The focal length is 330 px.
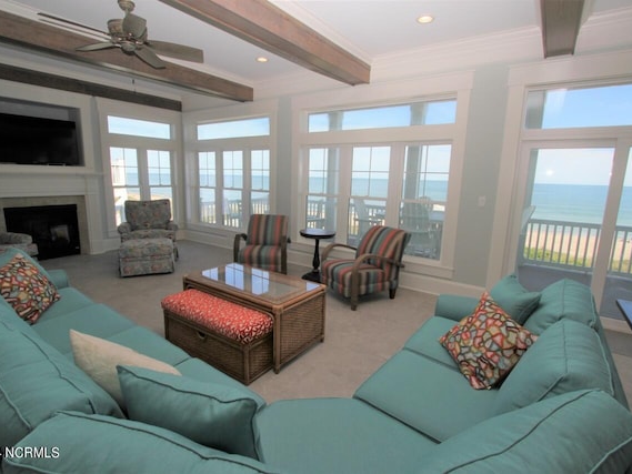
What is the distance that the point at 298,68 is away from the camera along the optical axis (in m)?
4.60

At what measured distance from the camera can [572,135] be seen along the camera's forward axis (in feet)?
10.3

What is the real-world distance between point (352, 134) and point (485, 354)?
3.47 meters

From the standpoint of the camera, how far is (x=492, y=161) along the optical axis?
11.7ft

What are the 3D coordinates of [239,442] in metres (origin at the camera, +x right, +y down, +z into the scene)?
(-0.19, 0.52, 0.82)

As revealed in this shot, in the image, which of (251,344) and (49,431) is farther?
(251,344)

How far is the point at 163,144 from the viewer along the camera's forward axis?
643cm

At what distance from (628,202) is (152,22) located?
4.93 m

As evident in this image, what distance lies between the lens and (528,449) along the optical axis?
706 mm

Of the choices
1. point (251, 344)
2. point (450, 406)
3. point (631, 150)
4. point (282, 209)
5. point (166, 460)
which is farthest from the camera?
point (282, 209)

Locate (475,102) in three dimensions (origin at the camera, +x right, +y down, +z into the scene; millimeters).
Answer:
(1737, -1461, 3574)

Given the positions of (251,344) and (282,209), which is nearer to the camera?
(251,344)

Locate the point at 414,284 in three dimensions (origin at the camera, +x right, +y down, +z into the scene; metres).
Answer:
(1.27, 0.61, 4.22)

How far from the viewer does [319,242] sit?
492 centimetres

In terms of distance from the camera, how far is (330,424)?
1302 mm

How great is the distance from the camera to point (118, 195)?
587 centimetres

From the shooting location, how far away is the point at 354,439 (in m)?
1.23

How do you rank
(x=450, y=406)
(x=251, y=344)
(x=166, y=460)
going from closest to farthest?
(x=166, y=460)
(x=450, y=406)
(x=251, y=344)

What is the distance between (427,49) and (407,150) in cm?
112

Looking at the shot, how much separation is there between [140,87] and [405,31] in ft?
15.5

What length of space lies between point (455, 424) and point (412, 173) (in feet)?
11.1

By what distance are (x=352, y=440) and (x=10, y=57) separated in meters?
6.20

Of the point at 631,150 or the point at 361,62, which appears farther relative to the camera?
the point at 361,62
